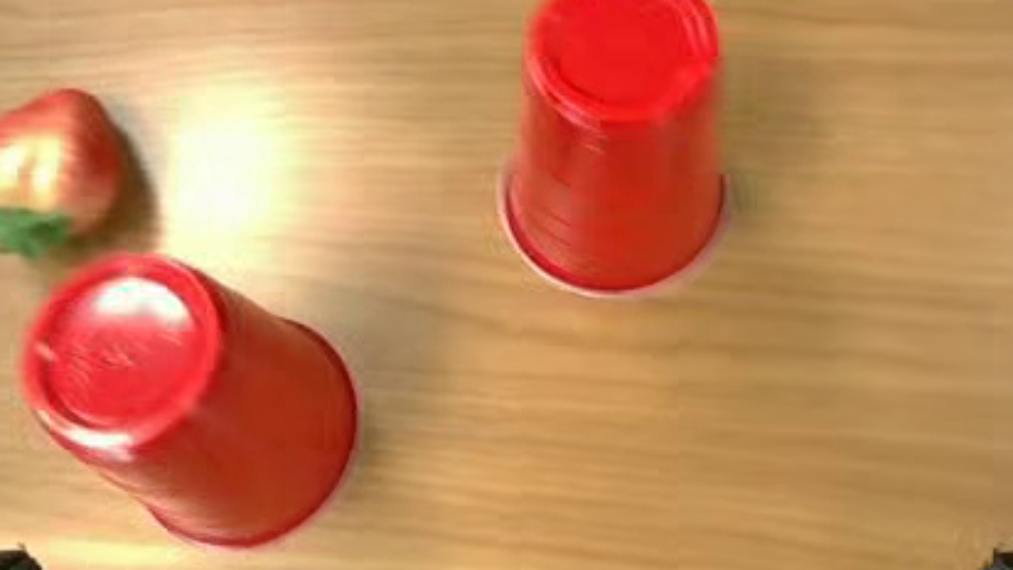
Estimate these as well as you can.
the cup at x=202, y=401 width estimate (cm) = 7.2
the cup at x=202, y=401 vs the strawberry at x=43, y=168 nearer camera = cup
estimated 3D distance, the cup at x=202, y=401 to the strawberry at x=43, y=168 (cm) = 16.7
